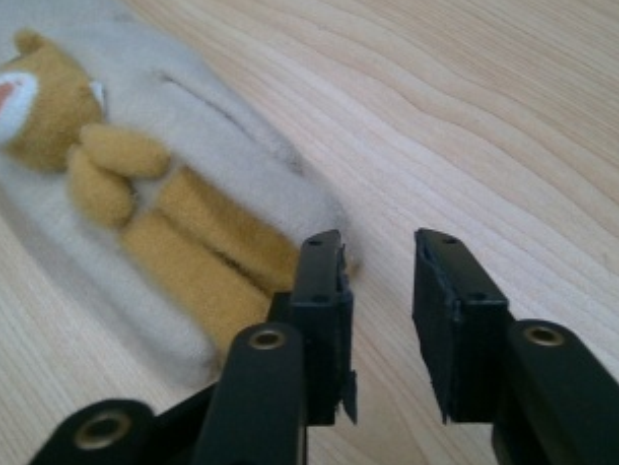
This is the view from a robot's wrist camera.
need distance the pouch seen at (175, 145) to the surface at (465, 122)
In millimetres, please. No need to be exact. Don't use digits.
One hundred twenty-two millimetres

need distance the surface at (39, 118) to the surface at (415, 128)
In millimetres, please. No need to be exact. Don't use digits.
One hundred forty millimetres

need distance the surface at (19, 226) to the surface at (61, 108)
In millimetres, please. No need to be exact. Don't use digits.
Sixty-nine millimetres

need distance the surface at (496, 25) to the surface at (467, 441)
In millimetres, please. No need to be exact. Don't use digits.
One hundred ninety-one millimetres

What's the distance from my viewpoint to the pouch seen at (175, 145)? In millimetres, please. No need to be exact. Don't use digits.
One hundred forty-five millimetres

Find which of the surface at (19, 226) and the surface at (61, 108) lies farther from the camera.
The surface at (19, 226)

